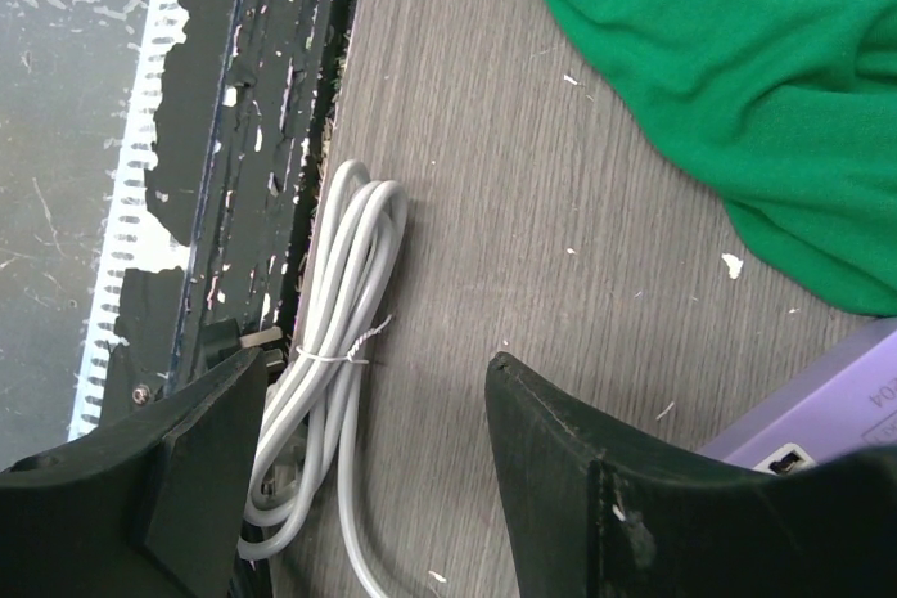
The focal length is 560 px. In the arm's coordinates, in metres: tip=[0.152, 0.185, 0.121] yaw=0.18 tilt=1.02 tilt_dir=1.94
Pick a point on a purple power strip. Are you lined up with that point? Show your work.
Purple power strip: pixel (856, 401)
Where the gripper would land, going straight down: (449, 362)
Error right in the picture ≈ 0.142 m
Error up in the picture ≈ -0.014 m
Picture right, in the arm's axes = (cos(yaw), sin(yaw)) = (cos(0.18), sin(0.18)) = (0.984, 0.179)
Picture up, in the arm's axes = (-sin(yaw), cos(yaw)) = (-0.179, 0.984)
Move = error right * picture right + error up * picture up = 0.142 * (0.984, 0.179) + (-0.014) * (-0.179, 0.984) = (0.142, 0.012) m
Goal = tip + move = (0.152, 0.185) + (0.142, 0.012) = (0.294, 0.197) m
Length of the move = sqrt(0.142^2 + 0.012^2) = 0.143 m
Lined up (within 0.02 m)? 0.143 >= 0.02, so no
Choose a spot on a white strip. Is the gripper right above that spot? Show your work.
White strip: pixel (142, 247)
Where the gripper would land, going straight down: (449, 362)
Error right in the picture ≈ -0.180 m
Error up in the picture ≈ 0.066 m
Picture right, in the arm's axes = (cos(yaw), sin(yaw)) = (cos(0.18), sin(0.18)) = (0.984, 0.179)
Picture up, in the arm's axes = (-sin(yaw), cos(yaw)) = (-0.179, 0.984)
Move = error right * picture right + error up * picture up = -0.180 * (0.984, 0.179) + 0.066 * (-0.179, 0.984) = (-0.189, 0.033) m
Goal = tip + move = (0.152, 0.185) + (-0.189, 0.033) = (-0.037, 0.218) m
Length of the move = sqrt((-0.189)^2 + 0.033^2) = 0.192 m
Lined up (within 0.02 m)? 0.192 >= 0.02, so no
